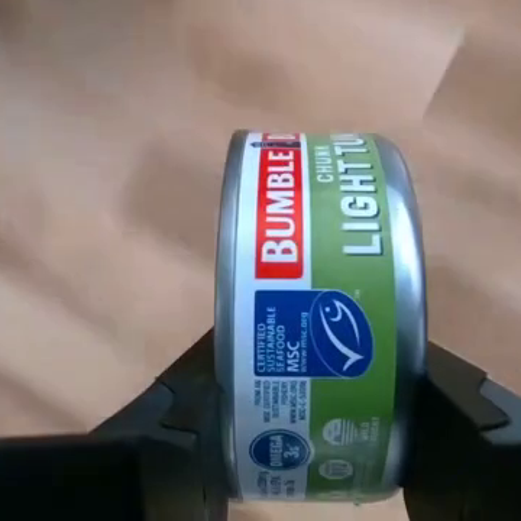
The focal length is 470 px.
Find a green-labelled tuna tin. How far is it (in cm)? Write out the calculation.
Pixel: (320, 267)
Edges: (216, 315), (424, 318)
Apparent size = sqrt((424 - 216)**2 + (318 - 315)**2) = 208 px
Physical size ~ 3.4 cm
Depth = focal length * physical size / apparent size = 470 * 3.4 / 208 = 7.7 cm
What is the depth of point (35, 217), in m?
0.215
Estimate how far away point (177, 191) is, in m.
0.207
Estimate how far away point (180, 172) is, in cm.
20.6
